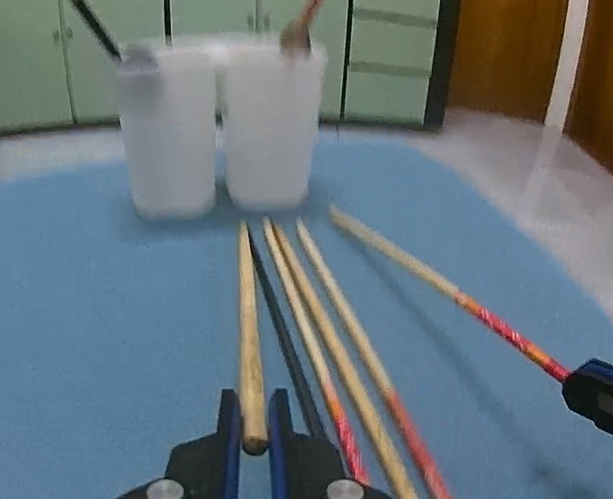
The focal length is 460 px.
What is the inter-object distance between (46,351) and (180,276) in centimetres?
9.6

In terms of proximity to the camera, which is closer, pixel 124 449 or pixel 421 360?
pixel 124 449

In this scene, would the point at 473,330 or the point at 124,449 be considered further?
the point at 473,330

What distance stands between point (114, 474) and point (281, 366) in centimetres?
9.8

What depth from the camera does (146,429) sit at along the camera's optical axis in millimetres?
187

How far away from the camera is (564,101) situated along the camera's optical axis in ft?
7.89

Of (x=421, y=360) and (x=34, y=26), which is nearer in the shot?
(x=421, y=360)

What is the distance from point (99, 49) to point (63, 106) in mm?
319

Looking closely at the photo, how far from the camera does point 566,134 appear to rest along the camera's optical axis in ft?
8.13

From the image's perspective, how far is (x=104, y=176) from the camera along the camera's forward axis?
0.39 metres

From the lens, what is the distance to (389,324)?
259mm

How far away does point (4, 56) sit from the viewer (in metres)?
1.60

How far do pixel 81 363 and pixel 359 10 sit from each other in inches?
71.33

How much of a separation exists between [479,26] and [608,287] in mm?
1685

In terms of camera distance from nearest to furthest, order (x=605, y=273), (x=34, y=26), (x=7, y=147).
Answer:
(x=605, y=273)
(x=34, y=26)
(x=7, y=147)

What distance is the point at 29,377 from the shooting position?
0.659ft

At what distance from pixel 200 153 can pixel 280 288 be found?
4.68 inches

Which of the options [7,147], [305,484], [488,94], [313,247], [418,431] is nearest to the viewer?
[305,484]

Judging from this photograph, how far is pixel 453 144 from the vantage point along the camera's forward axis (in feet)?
6.50

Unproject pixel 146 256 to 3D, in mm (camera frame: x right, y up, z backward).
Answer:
(-106, -4, -294)

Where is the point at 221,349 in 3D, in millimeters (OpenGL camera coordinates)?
(-44, -52, -232)

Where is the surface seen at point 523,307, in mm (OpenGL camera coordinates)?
(146, -35, -282)

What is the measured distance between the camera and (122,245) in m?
0.30
